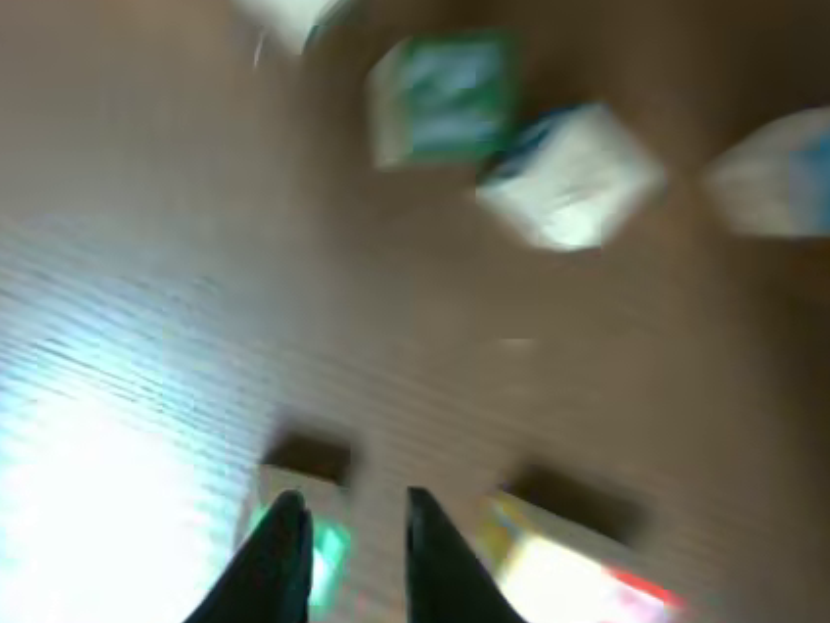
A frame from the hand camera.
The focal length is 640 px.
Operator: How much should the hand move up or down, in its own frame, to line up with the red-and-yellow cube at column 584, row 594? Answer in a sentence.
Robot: In the gripper's frame, the vertical correction needed to align with the red-and-yellow cube at column 584, row 594 is 8.7 cm down.
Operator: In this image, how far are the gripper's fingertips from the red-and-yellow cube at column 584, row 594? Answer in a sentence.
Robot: The red-and-yellow cube at column 584, row 594 sits 13.2 cm from the gripper's fingertips.
